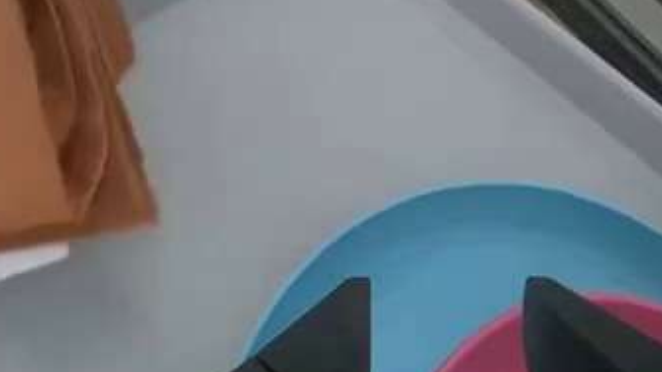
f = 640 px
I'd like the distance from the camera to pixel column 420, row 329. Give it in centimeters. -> 27.4
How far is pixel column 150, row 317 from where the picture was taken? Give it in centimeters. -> 26.8
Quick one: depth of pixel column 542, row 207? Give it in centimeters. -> 29.3
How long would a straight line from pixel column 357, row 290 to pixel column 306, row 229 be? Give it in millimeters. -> 198
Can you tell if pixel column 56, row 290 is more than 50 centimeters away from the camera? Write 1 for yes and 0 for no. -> 0
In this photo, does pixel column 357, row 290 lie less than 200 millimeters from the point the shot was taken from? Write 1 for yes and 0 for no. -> 1
